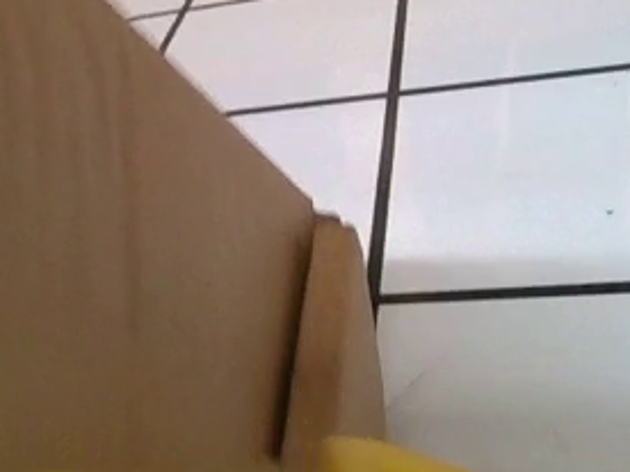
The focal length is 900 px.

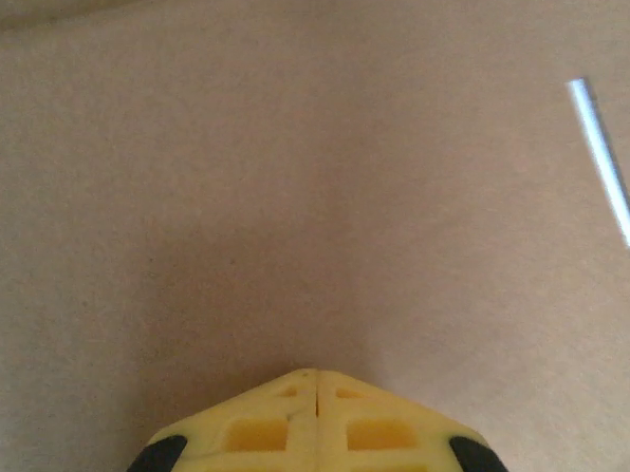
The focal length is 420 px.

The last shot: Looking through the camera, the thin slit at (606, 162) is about 13.3 cm away.
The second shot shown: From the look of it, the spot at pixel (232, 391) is 9.4 cm from the camera.
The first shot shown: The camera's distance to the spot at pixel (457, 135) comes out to 27.5 cm.
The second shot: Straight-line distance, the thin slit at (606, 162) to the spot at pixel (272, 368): 12.1 cm.
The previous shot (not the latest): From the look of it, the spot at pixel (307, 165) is 27.9 cm from the camera.
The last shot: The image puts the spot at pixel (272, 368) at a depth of 9.7 cm.
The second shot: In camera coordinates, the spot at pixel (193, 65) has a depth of 9.5 cm.
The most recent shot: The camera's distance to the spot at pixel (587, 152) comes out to 13.1 cm.
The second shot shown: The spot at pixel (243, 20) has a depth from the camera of 9.9 cm.
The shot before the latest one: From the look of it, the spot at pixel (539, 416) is 18.9 cm from the camera.
